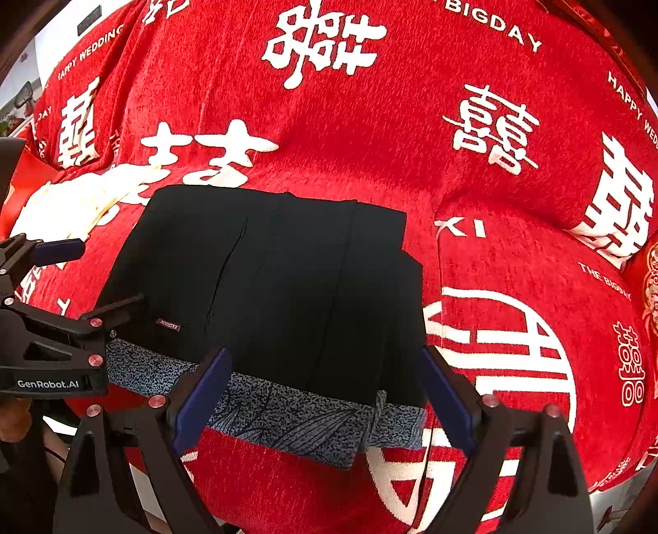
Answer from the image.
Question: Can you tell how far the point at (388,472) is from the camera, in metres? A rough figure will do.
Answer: roughly 0.16 metres

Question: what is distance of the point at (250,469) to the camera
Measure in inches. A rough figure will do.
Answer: roughly 6 inches

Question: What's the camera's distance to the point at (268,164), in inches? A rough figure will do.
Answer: roughly 16 inches

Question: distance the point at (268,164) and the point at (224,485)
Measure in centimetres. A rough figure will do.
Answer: roughly 45 centimetres

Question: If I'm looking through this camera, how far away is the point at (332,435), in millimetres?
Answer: roughly 119 millimetres

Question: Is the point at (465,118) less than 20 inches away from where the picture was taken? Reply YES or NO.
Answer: YES

